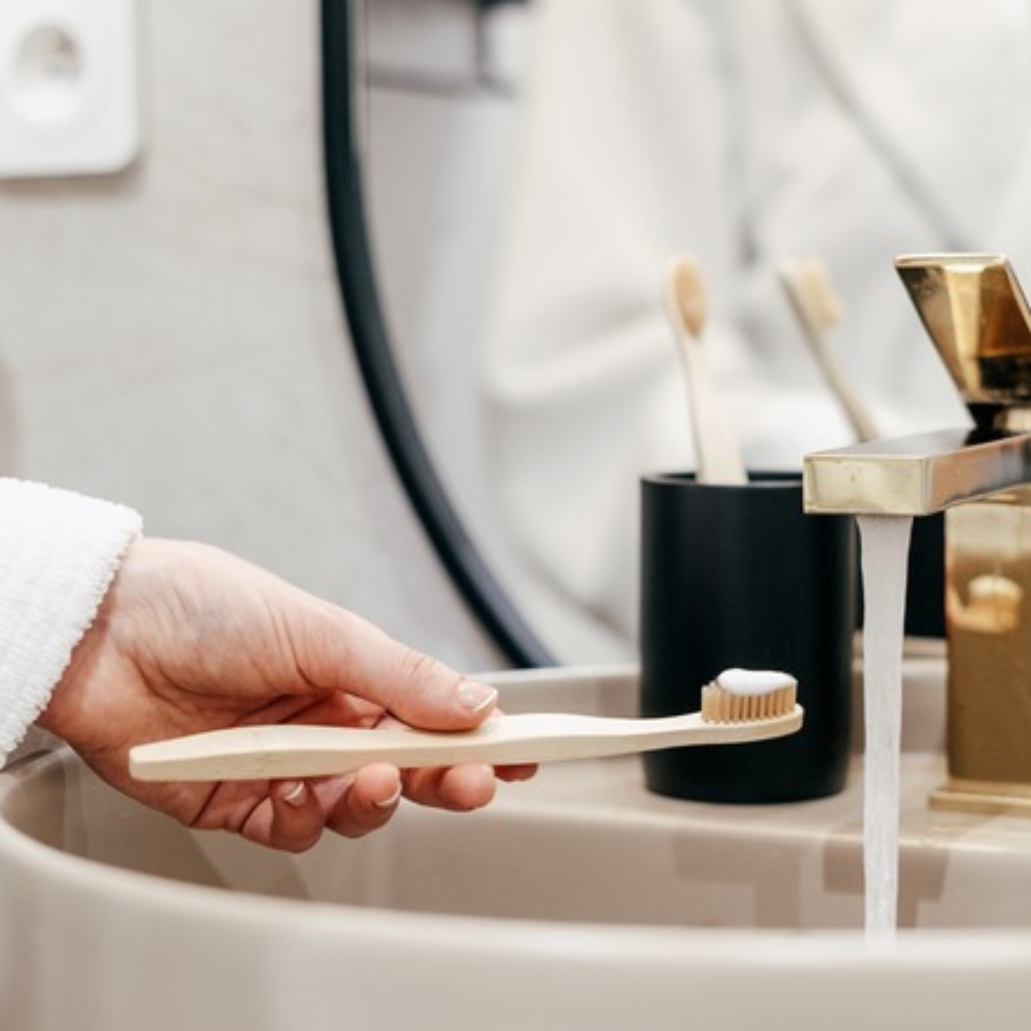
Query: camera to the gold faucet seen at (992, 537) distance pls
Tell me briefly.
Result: Looks like 37.7 inches.
